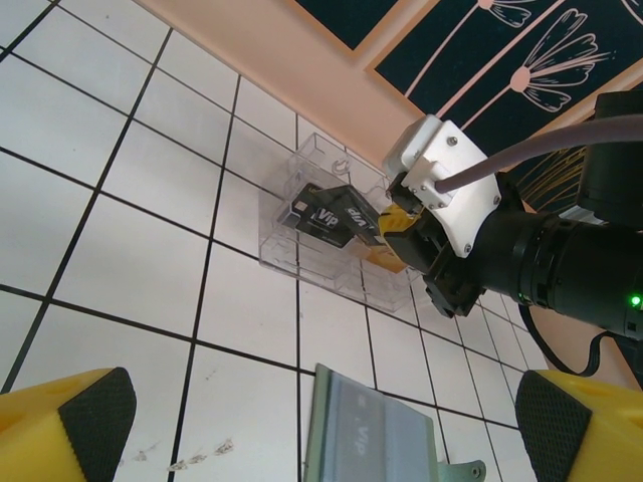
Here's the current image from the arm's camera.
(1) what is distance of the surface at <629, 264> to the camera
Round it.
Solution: Roughly 0.20m.
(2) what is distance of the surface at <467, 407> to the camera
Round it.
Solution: Roughly 0.49m.
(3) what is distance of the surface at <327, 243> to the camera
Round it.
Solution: Roughly 0.44m.
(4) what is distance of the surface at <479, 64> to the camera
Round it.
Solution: Roughly 0.60m.
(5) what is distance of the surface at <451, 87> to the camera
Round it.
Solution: Roughly 0.62m.
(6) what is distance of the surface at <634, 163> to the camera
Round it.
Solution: Roughly 0.19m.
